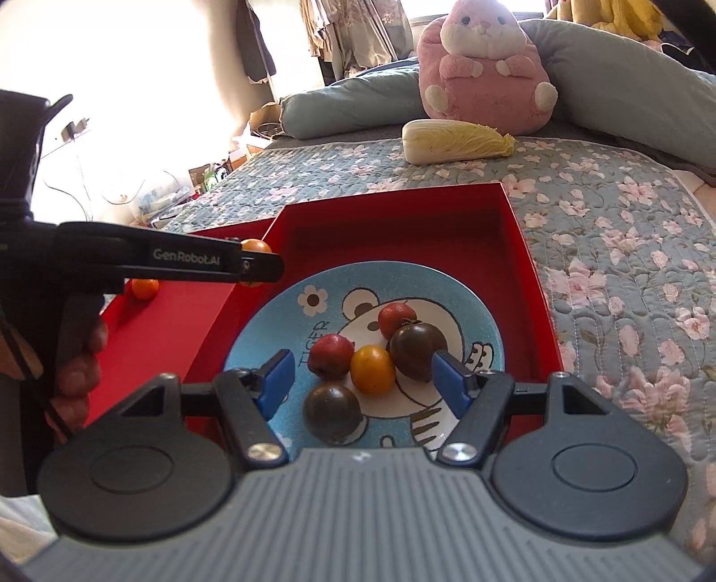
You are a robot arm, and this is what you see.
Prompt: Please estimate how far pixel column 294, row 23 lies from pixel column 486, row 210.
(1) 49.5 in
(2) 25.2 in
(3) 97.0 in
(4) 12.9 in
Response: 3

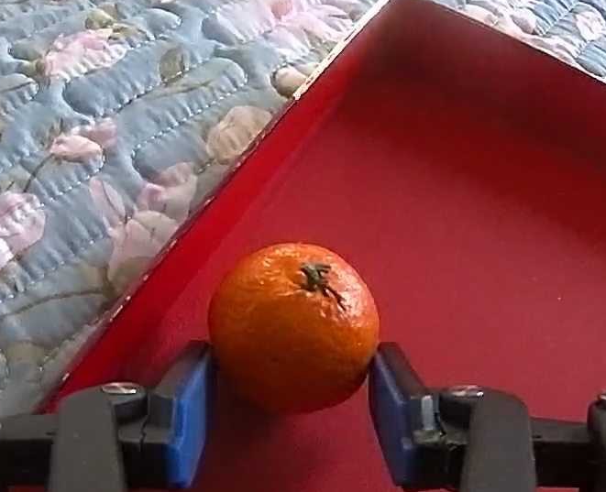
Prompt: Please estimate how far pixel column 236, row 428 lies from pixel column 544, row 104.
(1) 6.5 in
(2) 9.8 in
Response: 1

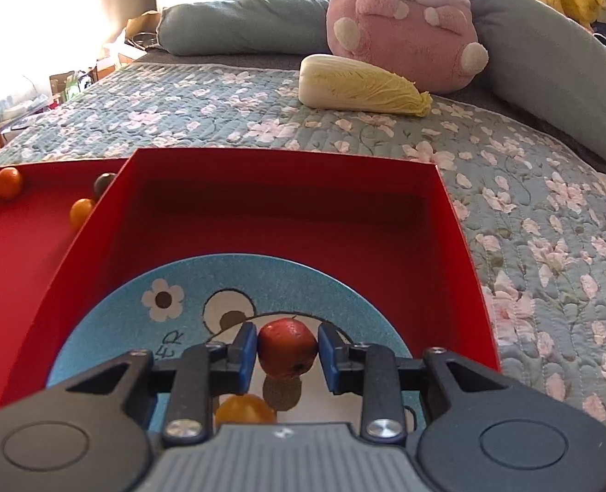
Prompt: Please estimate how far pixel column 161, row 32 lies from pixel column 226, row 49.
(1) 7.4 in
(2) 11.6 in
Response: 1

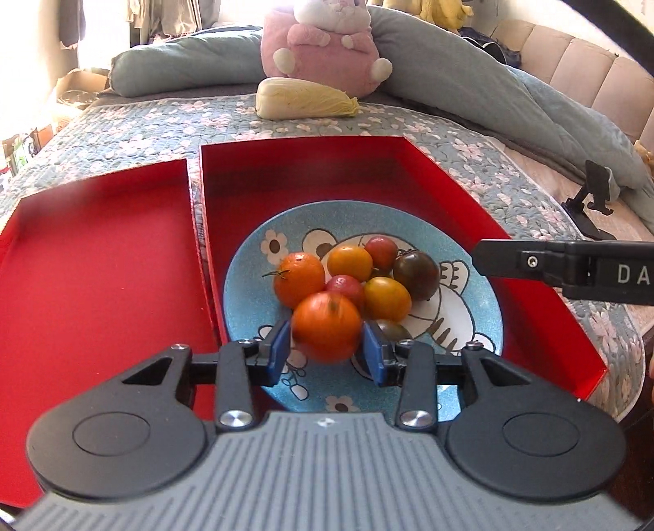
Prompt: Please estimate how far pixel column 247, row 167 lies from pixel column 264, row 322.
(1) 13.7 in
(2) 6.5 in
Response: 2

